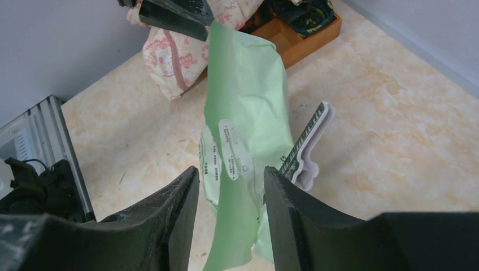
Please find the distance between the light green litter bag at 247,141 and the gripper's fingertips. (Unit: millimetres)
Approximately 141 millimetres.

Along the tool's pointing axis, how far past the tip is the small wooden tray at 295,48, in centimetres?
Approximately 35.6 centimetres.

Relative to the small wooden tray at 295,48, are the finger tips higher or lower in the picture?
Lower.

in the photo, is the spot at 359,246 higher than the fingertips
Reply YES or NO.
NO.

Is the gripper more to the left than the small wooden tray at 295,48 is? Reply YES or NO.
YES.

